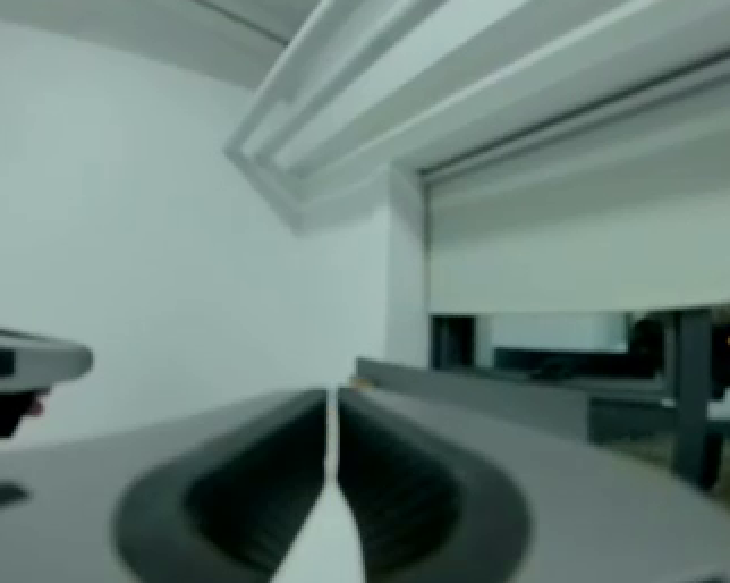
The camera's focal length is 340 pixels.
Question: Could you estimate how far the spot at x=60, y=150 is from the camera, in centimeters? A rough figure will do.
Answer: ~114 centimeters

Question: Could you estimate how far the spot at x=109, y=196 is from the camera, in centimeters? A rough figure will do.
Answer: ~131 centimeters

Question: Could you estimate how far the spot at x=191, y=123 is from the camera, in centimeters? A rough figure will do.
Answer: ~157 centimeters

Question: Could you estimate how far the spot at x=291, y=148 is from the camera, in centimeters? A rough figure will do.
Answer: ~185 centimeters

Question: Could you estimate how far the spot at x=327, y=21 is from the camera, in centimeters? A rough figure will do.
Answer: ~81 centimeters

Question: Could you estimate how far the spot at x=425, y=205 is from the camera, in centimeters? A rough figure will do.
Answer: ~144 centimeters

